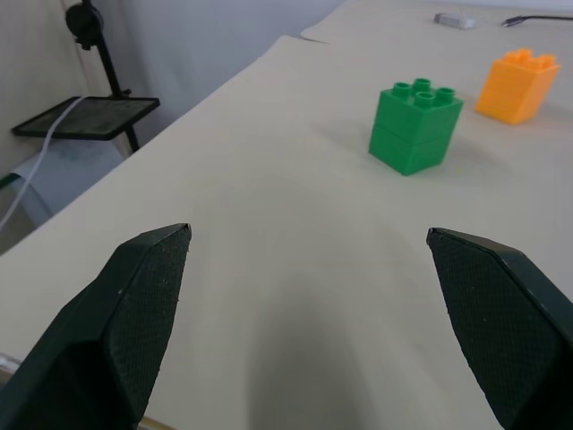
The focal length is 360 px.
(1) Would you mind estimating how wide the green cube at [418, 112] is (millimeters)? Roughly is fine. Tell me briefly.
Solution: Something like 43 mm.
(2) Is the orange block more than 20 mm wide, edge to edge? Write 1 for yes and 0 for no.
Solution: 1
(3) depth of the green cube at [418, 112]
I need it in millimeters. Roughly is fine. Answer in a sentence.
Solution: The camera is 182 mm from the green cube at [418, 112].
(4) For this image, determine the depth of the orange block. I need it in millimeters. Roughly is fine. Tell me briefly.
Solution: Somewhere near 234 mm.
